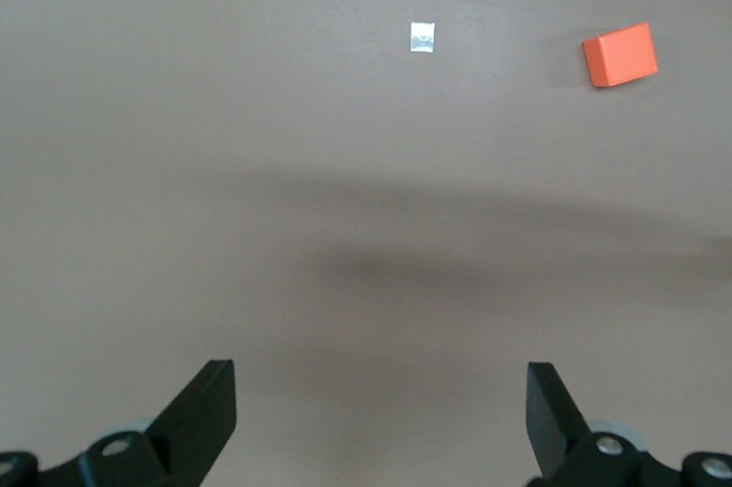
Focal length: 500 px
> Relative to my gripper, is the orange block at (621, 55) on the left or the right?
right
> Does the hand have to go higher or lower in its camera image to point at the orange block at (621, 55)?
up
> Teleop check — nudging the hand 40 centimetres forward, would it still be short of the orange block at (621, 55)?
no
